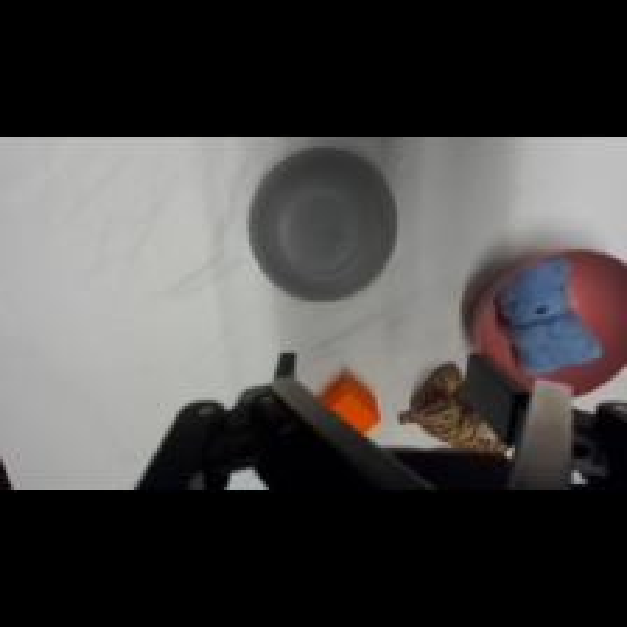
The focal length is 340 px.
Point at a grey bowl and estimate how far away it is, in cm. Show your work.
Pixel: (323, 228)
Endpoints: (250, 225), (396, 225)
Size in pixels = 396 - 250 = 146 px
Real size ≈ 15.8 cm
Distance from the camera = focal length * real size / size in pixels = 340 * 15.8 / 146 = 36.8 cm
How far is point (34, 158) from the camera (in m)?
0.39
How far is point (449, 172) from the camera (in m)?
0.38
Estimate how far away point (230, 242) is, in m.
0.41
